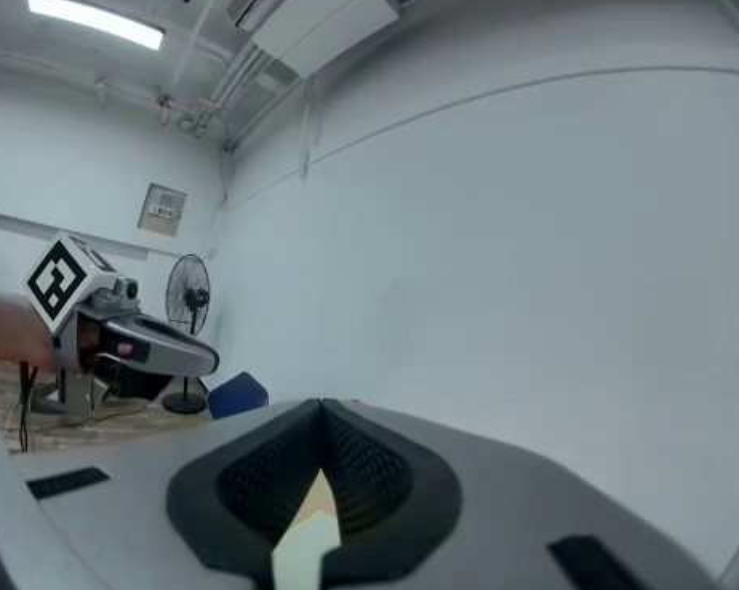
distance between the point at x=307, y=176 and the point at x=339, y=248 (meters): 0.69
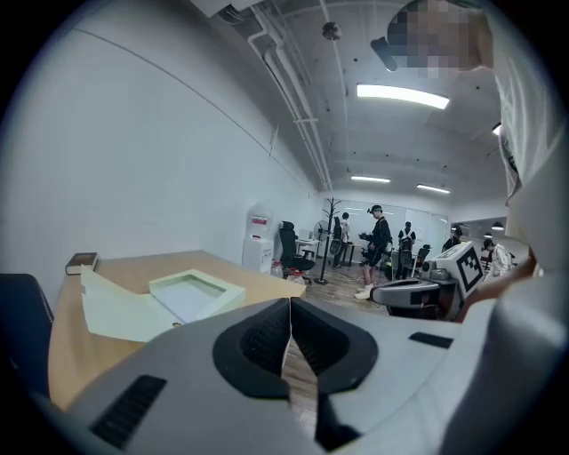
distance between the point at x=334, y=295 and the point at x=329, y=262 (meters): 2.24
